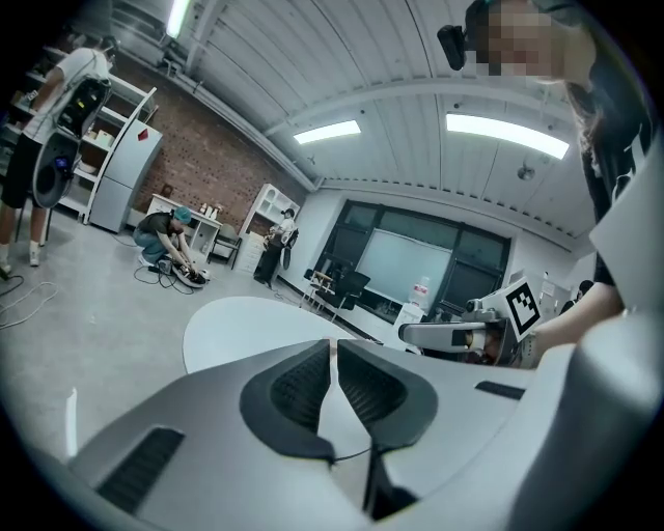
Is point (379, 242) located more distant from the camera compared to point (386, 166)? -> yep
Range to point (435, 270) in meters? Use a full sentence. -> From the lens, point (435, 270) is about 2.52m away.
What's the depth of point (225, 267) in this frame in meters? Use a full sentence. -> Point (225, 267) appears at a camera distance of 2.65m.
Distance of point (195, 221) relative to point (379, 242) in meters? Use a full sentence. -> The real-world distance between point (379, 242) and point (195, 221) is approximately 3.57m.
